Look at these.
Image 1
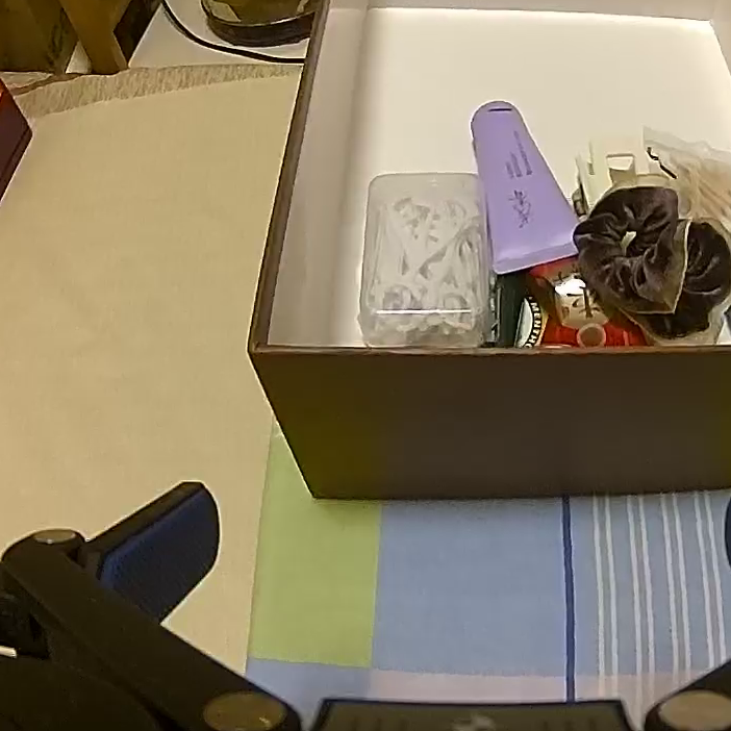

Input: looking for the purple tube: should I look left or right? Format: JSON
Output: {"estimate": "right"}
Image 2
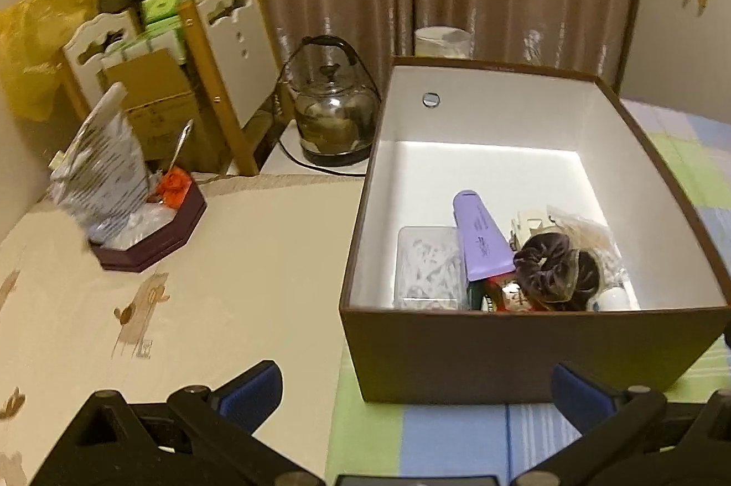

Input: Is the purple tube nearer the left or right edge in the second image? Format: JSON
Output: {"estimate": "right"}
